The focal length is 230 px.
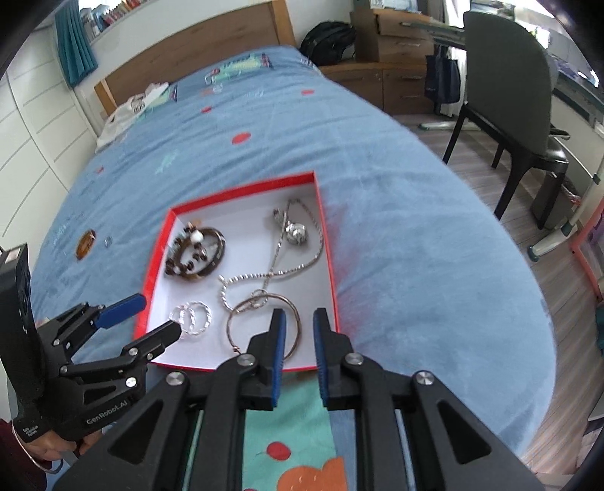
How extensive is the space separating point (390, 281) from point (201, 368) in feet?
0.621

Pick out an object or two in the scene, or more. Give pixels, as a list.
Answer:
- dark red sleeve (17, 459)

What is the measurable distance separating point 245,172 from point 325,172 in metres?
0.129

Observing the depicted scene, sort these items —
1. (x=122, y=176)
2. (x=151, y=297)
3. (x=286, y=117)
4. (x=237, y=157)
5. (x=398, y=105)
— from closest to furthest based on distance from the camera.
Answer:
(x=151, y=297) < (x=237, y=157) < (x=286, y=117) < (x=122, y=176) < (x=398, y=105)

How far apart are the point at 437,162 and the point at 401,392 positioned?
36.8 cm

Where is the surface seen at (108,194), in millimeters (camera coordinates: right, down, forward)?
(-529, -168, 467)

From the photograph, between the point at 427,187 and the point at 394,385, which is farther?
the point at 427,187

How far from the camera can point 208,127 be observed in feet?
1.739

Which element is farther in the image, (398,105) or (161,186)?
(398,105)

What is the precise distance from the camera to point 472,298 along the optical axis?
0.171 metres

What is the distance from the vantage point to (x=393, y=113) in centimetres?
137.1

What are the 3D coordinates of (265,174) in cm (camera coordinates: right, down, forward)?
(-4.9, -12.0, 32.9)

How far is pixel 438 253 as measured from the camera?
8.06 inches

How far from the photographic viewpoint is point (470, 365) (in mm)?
139

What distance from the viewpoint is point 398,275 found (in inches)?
7.94

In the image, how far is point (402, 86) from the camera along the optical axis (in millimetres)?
1181

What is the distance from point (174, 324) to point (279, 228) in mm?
158

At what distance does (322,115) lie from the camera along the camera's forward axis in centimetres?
43.1
